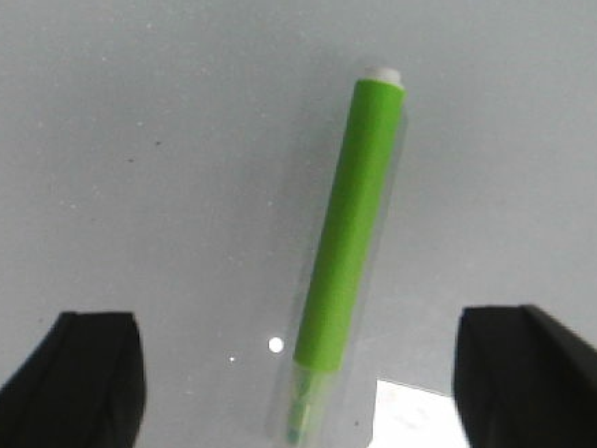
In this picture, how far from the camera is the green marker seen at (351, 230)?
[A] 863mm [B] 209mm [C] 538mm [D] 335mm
[B]
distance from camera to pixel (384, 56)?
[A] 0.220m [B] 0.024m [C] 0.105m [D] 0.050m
[A]
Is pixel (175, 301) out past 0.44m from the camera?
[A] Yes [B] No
[B]
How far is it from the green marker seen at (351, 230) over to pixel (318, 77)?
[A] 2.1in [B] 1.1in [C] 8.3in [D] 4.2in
[A]
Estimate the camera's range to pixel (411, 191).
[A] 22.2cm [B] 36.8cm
[A]
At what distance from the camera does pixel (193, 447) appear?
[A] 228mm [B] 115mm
[A]
